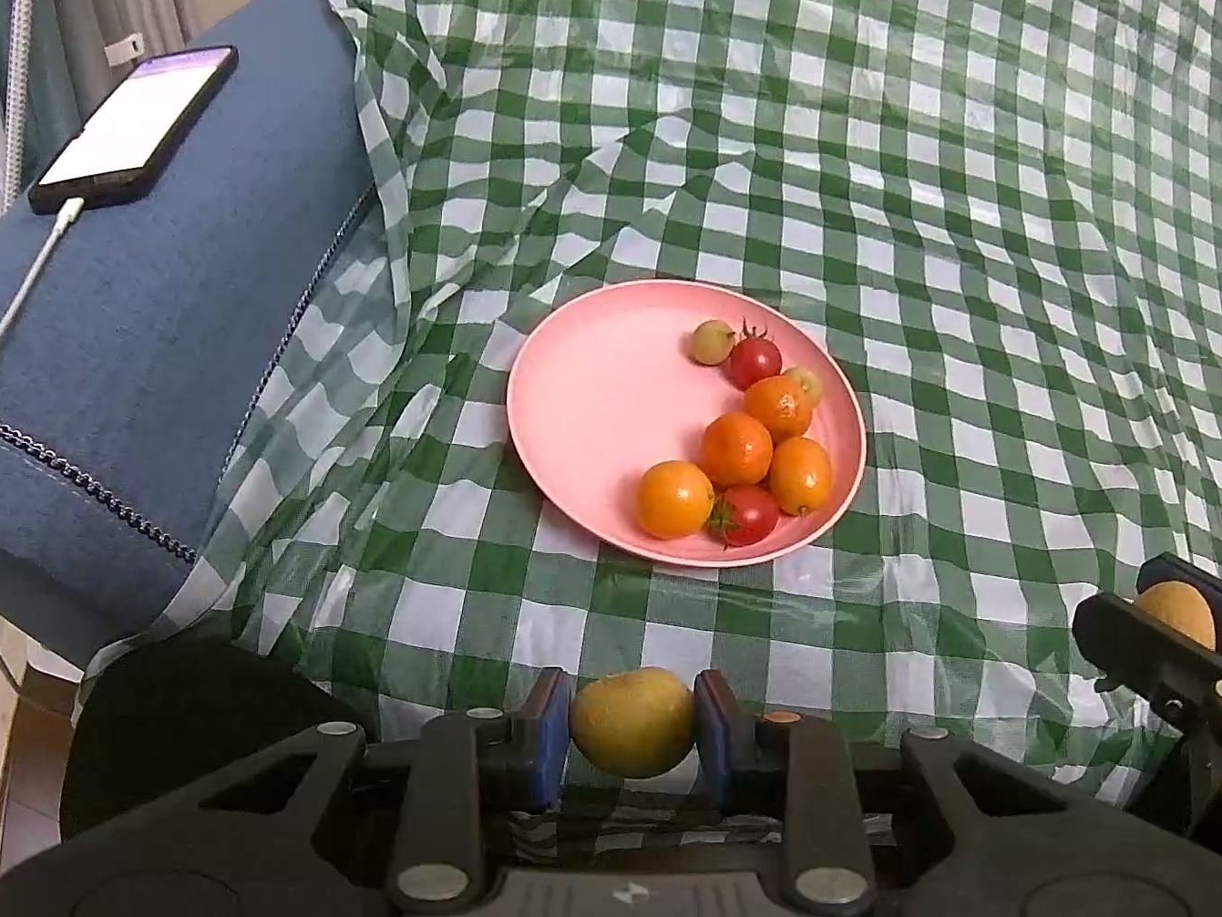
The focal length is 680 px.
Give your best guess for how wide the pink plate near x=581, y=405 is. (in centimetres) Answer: My estimate is 19.8 centimetres.
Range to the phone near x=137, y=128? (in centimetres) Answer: It's roughly 23.6 centimetres from the lens.
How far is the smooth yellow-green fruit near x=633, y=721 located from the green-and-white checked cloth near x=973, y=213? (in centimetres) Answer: I'd say 61.0 centimetres.
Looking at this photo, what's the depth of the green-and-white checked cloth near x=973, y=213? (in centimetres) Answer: Somewhere near 53.2 centimetres.
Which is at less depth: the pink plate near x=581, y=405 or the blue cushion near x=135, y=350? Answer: The blue cushion is closest.
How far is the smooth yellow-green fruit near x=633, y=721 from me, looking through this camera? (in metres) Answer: I'd estimate 0.126 metres.
